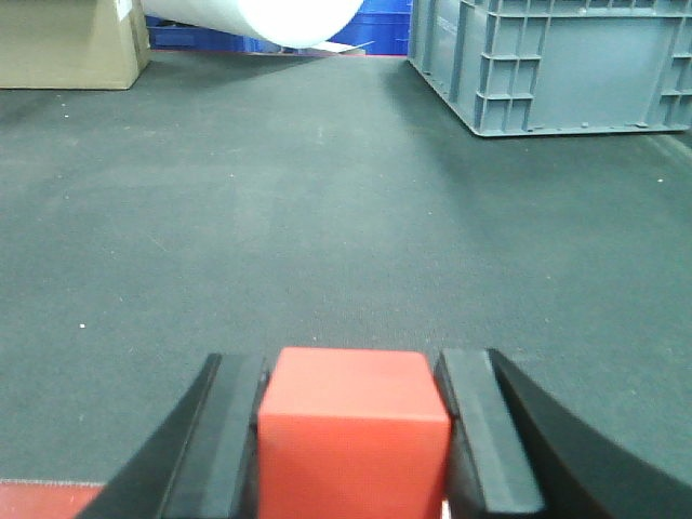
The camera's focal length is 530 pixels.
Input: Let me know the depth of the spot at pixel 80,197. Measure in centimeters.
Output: 70.7
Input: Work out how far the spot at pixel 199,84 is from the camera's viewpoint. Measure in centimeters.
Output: 113.1
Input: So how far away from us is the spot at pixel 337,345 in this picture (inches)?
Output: 18.6
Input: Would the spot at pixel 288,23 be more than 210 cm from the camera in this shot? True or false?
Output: false
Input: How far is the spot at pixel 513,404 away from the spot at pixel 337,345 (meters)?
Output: 0.390
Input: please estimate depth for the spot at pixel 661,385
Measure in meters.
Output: 0.437
